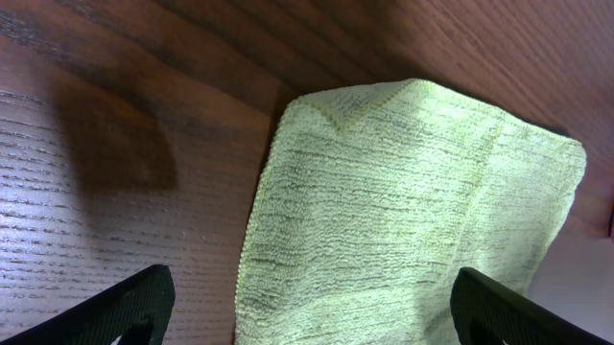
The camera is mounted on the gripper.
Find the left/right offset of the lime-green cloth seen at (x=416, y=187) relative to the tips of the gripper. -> 2.4 in right
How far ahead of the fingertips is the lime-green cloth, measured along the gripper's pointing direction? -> 3.2 in
